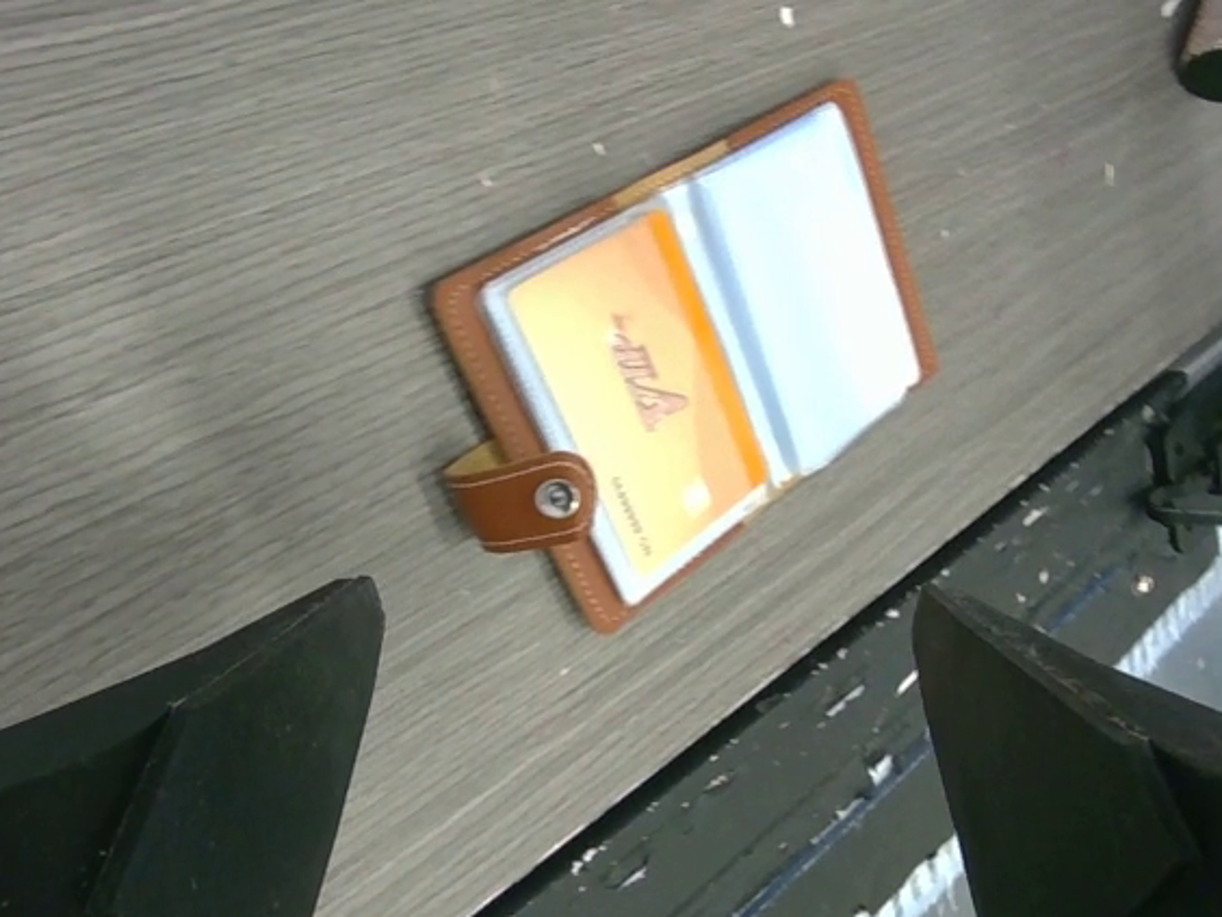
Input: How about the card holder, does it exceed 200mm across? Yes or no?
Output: No.
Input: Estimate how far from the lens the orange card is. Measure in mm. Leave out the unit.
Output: 243
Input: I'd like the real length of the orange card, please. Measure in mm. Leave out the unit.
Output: 85
